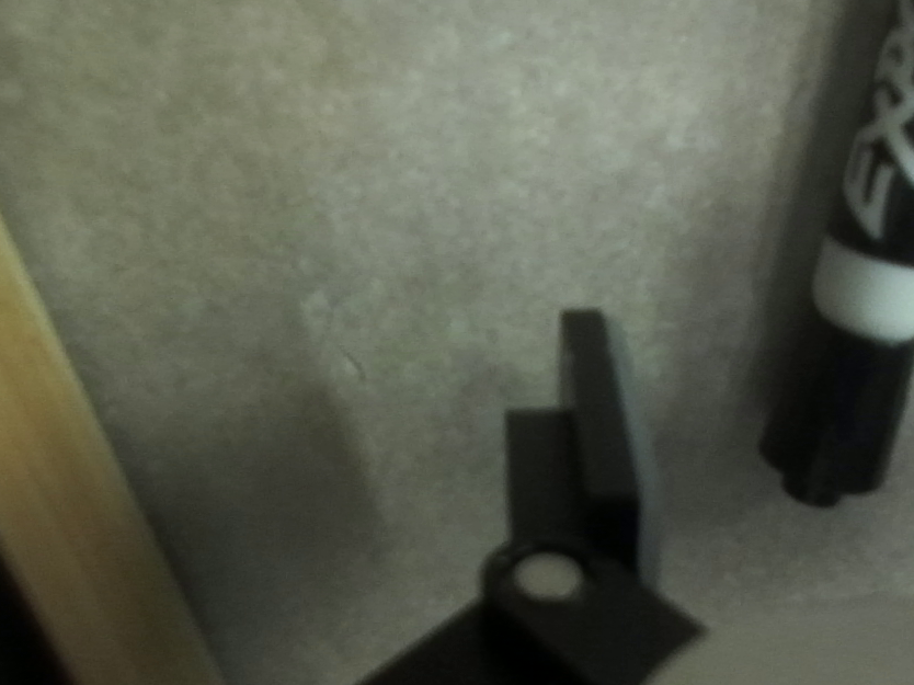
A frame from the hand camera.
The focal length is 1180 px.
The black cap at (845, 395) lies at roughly 16 cm from the camera.
